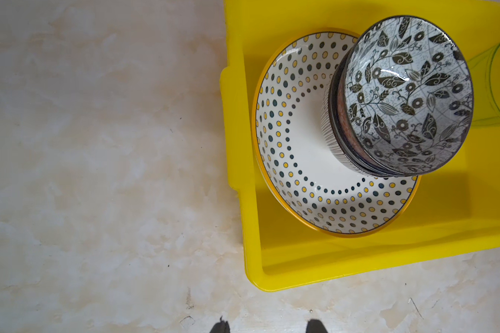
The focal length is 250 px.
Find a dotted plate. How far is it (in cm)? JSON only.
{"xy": [342, 201], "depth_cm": 28.0}
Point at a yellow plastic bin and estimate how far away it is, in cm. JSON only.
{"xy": [490, 201], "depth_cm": 34.3}
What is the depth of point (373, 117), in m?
0.245
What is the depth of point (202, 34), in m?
0.289
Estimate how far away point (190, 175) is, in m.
0.278
